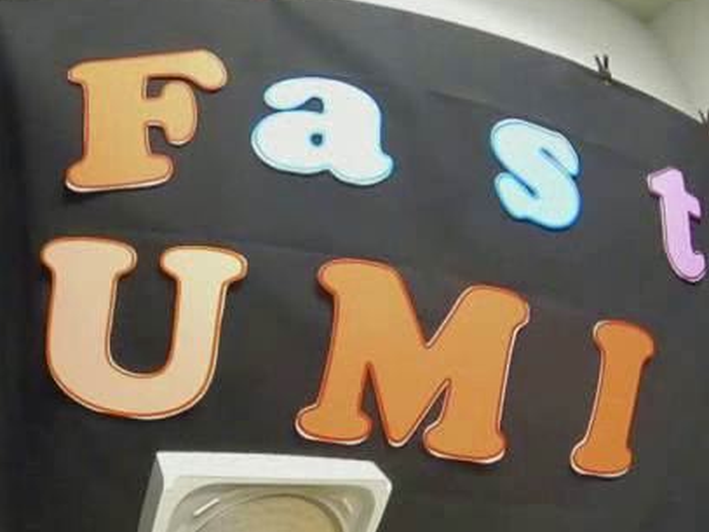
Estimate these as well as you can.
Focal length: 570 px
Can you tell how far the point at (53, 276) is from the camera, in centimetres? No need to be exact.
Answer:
81 cm
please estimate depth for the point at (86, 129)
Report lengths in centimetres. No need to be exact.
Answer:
87 cm
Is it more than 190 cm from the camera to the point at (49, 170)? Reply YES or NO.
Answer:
NO
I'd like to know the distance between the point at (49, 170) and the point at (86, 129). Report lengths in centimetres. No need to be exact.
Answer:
10 cm
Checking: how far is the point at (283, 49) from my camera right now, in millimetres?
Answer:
991 mm
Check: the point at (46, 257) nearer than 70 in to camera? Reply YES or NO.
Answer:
YES
